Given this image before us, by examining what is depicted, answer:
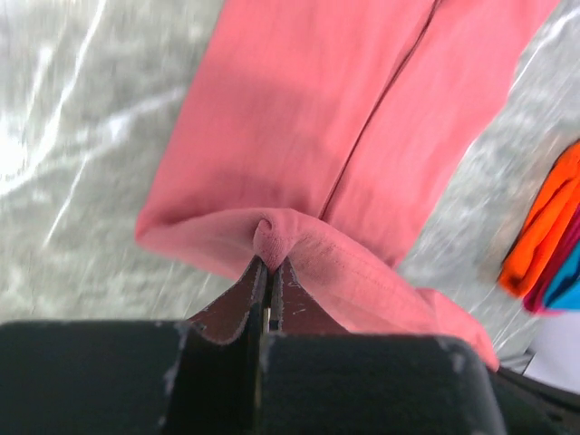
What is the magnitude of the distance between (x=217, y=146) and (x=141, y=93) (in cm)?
5.0

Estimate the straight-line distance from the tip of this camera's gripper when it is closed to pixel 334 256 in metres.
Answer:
0.035

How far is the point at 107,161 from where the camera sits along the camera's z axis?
197 millimetres

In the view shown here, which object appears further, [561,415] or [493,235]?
[493,235]

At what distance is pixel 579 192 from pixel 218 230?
0.433m

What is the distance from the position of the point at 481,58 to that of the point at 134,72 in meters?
0.258

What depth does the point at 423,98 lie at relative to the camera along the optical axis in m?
0.271

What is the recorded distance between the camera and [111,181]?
20.2cm

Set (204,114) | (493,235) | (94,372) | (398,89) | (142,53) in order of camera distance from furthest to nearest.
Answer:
1. (493,235)
2. (398,89)
3. (204,114)
4. (142,53)
5. (94,372)

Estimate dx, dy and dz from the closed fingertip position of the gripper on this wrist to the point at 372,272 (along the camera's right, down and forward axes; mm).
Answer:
(49, 9, 31)

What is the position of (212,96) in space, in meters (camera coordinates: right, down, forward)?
(-0.044, -0.071, 0.205)

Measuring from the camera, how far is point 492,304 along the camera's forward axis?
0.496 meters

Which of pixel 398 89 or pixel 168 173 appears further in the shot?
pixel 398 89

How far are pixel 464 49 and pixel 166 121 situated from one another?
22.7 centimetres

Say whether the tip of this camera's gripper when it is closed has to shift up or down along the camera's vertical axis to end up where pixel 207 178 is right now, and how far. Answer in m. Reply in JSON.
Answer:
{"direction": "up", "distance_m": 0.043}

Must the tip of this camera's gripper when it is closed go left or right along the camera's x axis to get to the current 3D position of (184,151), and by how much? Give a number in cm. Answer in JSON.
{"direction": "left", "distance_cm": 5.6}

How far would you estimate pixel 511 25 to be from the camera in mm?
288

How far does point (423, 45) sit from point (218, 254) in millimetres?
203

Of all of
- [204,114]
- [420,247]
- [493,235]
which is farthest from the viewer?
[493,235]

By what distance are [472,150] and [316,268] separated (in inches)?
9.62

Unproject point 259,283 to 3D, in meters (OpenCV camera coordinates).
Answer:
(-0.009, 0.019, 0.108)

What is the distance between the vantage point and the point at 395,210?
0.312 m

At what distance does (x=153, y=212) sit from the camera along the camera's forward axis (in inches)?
8.45

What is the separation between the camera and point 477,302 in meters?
0.472

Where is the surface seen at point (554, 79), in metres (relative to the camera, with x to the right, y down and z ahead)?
(0.263, -0.139, 0.347)

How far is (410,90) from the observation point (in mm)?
262

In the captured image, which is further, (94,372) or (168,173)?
(168,173)
